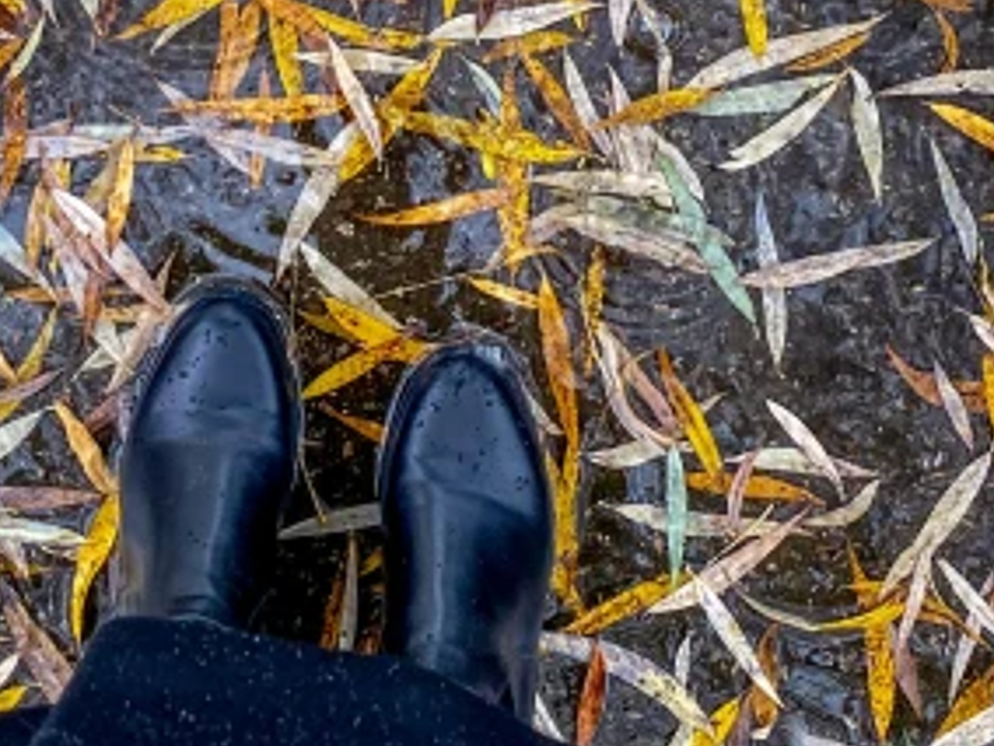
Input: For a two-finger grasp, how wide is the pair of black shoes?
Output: 24.4 centimetres
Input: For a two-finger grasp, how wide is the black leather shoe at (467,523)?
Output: 9.2 centimetres
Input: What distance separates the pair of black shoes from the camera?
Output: Estimated at 114.7 centimetres.
